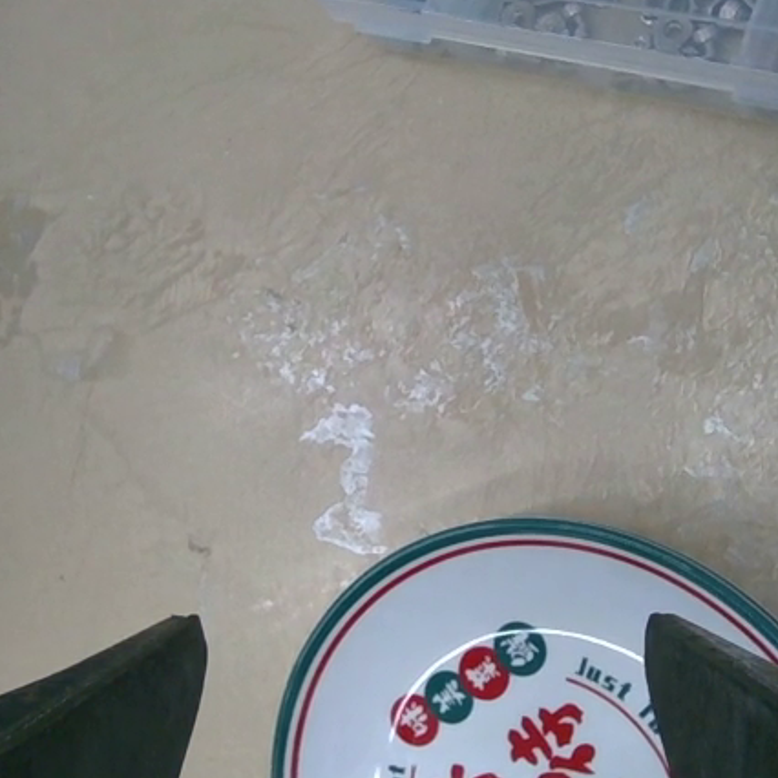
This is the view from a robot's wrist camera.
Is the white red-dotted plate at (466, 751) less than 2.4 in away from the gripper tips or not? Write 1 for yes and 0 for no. 0
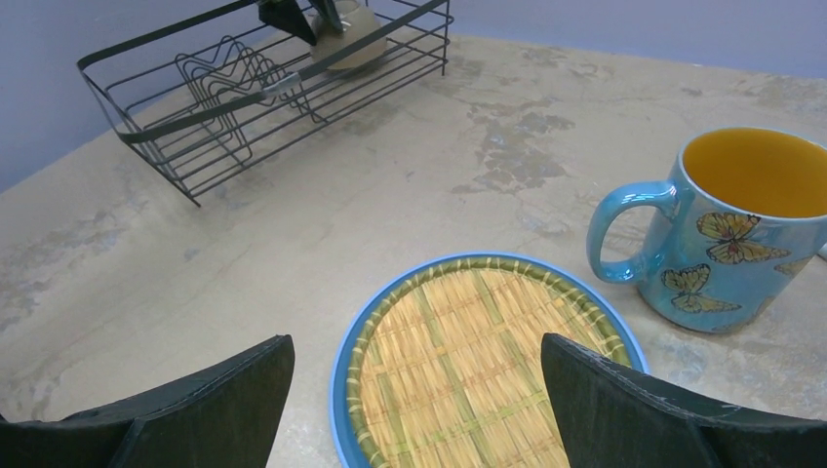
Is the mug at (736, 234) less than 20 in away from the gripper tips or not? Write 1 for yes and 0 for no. 1
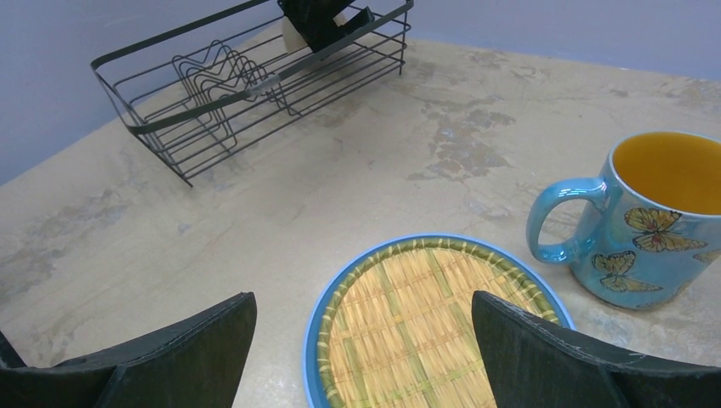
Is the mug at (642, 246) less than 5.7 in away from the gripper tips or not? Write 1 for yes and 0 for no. 0
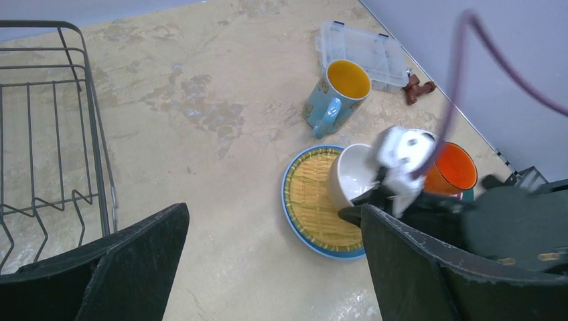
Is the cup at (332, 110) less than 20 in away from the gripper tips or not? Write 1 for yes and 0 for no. 1
